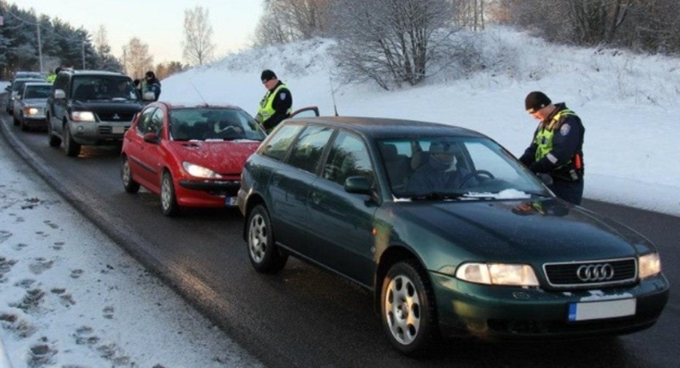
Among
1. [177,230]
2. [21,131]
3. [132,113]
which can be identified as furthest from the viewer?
[21,131]

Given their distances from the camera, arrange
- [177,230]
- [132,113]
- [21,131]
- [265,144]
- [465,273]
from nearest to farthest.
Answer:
[465,273]
[265,144]
[177,230]
[132,113]
[21,131]

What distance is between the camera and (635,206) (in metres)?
10.1

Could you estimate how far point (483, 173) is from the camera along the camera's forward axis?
521 centimetres

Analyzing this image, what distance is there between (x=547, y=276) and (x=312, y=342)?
5.29ft

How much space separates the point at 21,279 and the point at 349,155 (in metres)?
2.92

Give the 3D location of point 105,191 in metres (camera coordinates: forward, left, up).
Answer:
(10.74, 3.59, -0.12)

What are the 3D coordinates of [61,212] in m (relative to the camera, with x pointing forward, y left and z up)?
(8.90, 3.52, -0.36)

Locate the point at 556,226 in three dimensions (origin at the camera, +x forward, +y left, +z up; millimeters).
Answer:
(4367, -1343, -261)

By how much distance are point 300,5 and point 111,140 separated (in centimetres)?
4805

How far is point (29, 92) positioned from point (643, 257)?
73.8 ft

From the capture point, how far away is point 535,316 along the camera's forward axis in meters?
3.86

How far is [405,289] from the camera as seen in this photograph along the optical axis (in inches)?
172

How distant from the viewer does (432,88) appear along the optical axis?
23.2 m

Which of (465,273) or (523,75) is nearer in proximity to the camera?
(465,273)

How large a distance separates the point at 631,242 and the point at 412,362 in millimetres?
1538

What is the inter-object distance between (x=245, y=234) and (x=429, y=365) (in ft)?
9.50

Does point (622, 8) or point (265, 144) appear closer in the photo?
point (265, 144)

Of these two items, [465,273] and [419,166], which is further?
[419,166]

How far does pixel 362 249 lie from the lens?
15.7 feet

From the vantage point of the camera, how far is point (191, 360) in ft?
13.9

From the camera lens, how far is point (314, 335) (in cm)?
478

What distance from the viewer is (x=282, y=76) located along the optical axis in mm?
36656
